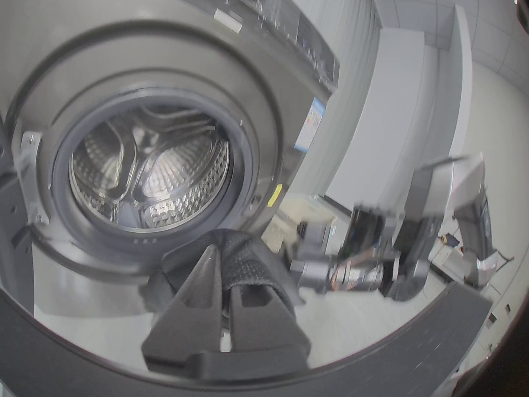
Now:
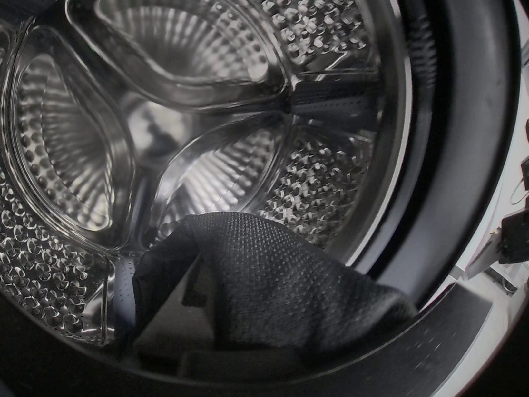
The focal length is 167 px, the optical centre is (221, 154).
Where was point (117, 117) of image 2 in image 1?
[128, 132]
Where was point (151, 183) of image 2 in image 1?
[141, 163]
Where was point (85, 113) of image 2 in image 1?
[111, 129]
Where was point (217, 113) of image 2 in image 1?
[175, 131]
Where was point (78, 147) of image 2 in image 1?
[106, 144]
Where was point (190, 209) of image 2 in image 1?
[160, 179]
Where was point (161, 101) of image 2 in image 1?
[149, 126]
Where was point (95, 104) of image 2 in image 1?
[117, 126]
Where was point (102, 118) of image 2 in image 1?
[120, 132]
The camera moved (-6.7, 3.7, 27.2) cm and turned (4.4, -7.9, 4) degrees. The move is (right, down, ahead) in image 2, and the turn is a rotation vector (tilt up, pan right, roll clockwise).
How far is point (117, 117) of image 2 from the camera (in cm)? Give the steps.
Match in image 1: (128, 132)
Lens distortion: too large to triangulate
Estimated depth ~ 19.1 cm
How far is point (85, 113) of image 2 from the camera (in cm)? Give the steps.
Match in image 1: (111, 129)
Lens distortion: too large to triangulate
Estimated depth ~ 18.0 cm
